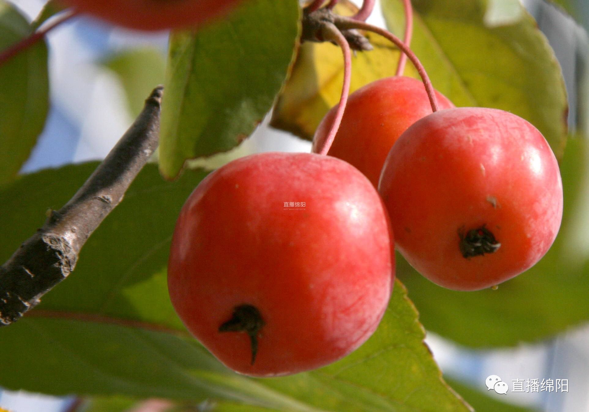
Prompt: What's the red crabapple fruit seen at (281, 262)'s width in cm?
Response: 2.2 cm

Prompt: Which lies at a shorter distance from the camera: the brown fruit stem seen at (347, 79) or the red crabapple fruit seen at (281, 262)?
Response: the red crabapple fruit

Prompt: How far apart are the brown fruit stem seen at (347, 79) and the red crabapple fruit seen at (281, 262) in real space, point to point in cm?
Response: 3.2 cm

